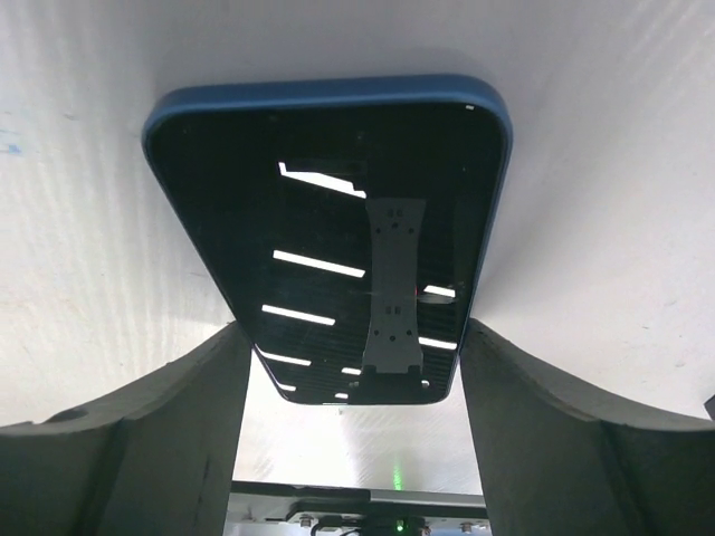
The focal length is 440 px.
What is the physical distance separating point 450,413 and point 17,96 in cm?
21.6

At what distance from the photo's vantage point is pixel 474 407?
0.414ft

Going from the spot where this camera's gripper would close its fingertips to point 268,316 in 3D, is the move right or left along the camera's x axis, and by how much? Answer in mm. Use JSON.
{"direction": "left", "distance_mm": 26}

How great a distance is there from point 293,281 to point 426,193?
0.046 metres

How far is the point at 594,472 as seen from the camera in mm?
62

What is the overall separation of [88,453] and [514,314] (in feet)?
0.430

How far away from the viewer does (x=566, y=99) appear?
0.087 metres

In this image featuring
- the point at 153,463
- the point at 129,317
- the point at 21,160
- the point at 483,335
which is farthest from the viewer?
the point at 129,317

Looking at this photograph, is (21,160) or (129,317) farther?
(129,317)

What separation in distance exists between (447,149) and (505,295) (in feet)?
0.240

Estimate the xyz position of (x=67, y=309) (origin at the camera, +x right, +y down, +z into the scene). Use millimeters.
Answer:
(-100, 12, 148)

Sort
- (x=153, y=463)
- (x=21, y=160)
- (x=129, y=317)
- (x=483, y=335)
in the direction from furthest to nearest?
(x=129, y=317), (x=483, y=335), (x=21, y=160), (x=153, y=463)

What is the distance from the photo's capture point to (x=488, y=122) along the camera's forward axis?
8.0 centimetres

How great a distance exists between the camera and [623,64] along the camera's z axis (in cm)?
8.1

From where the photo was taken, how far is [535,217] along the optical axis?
113mm

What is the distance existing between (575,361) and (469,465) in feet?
0.566

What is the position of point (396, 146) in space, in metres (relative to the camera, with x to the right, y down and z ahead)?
(0.007, -0.024, 0.084)

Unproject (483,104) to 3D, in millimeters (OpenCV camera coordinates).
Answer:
(22, -30, 77)

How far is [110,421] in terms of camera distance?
0.219ft

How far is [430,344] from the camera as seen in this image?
0.143 metres

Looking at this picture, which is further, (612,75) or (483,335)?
(483,335)

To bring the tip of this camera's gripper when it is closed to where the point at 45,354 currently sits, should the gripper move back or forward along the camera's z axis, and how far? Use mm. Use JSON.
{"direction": "forward", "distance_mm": 25}

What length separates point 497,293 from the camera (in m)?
0.141

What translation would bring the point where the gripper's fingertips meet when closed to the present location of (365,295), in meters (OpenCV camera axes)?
(0.003, -0.012, -0.028)

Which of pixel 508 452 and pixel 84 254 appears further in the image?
pixel 84 254

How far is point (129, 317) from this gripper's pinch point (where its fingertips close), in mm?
80

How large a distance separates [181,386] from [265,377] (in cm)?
10.2
